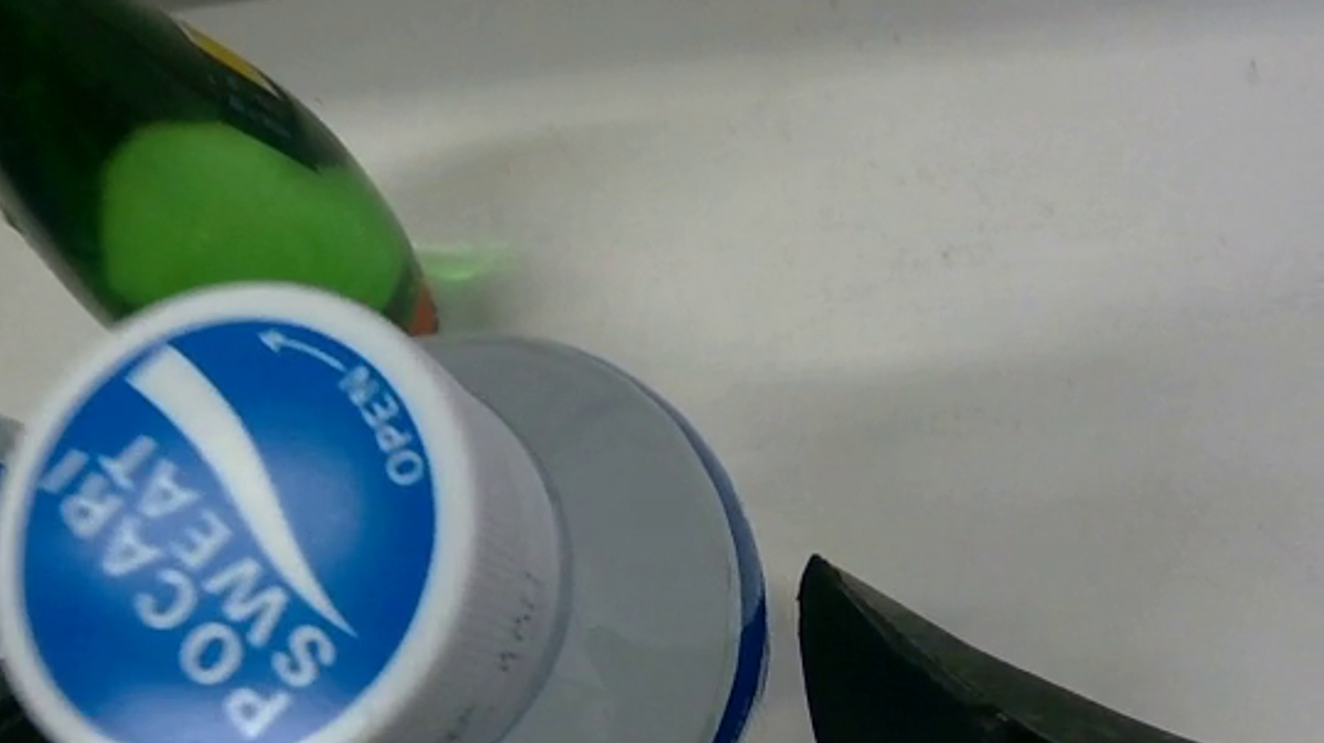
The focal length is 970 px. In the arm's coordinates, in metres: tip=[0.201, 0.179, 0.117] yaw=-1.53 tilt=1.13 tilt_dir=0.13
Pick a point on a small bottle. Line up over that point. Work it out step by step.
Small bottle: pixel (414, 603)
Where the gripper would land: (521, 590)
Offset right in the image ≈ 0.017 m, after correcting for the viewing angle (in raw pixels, the point is left of the landing spot)
Offset up in the image ≈ -0.014 m
Image right, in the arm's axes = (cos(yaw), sin(yaw)) = (cos(-1.53), sin(-1.53)) = (0.041, -0.999)
Image up, in the arm's axes = (-sin(yaw), cos(yaw)) = (0.999, 0.041)
Move = offset right · image right + offset up · image up = 0.017 · (0.041, -0.999) + (-0.014) · (0.999, 0.041) = (-0.013, -0.018) m
Goal = tip + move = (0.201, 0.179) + (-0.013, -0.018) = (0.188, 0.161) m
Distance to move = √((-0.013)² + (-0.018)²) = 0.022 m
Lined up to begin with (within 0.02 m)? 0.022 ≥ 0.02, so no
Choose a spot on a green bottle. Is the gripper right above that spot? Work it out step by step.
Green bottle: pixel (161, 173)
Where the gripper would land: (521, 590)
Offset right in the image ≈ -0.061 m
Offset up in the image ≈ 0.071 m
Image right, in the arm's axes = (cos(yaw), sin(yaw)) = (cos(-1.53), sin(-1.53)) = (0.041, -0.999)
Image up, in the arm's axes = (-sin(yaw), cos(yaw)) = (0.999, 0.041)
Move = offset right · image right + offset up · image up = -0.061 · (0.041, -0.999) + 0.071 · (0.999, 0.041) = (0.068, 0.064) m
Goal = tip + move = (0.201, 0.179) + (0.068, 0.064) = (0.269, 0.243) m
Distance to move = √(0.068² + 0.064²) = 0.093 m
Lined up (within 0.02 m)? 0.093 ≥ 0.02, so no
